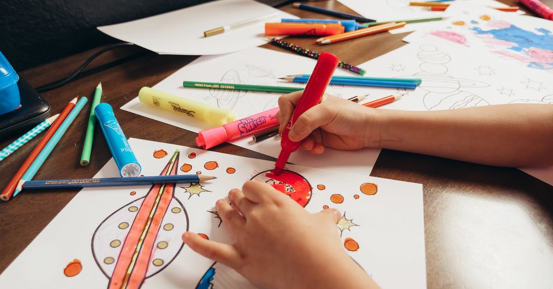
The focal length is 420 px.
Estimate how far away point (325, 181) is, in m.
0.396
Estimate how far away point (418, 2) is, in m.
0.742
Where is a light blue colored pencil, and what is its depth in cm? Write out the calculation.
Position in the image: (358, 82)
Edge pixels: (281, 79), (415, 85)
Apparent size = √((415 - 281)² + (85 - 79)²) = 134 px
Actual size ≈ 16.5 cm
Distance = focal length × actual size / apparent size = 420 × 16.5 / 134 = 51.7 cm
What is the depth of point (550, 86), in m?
0.506
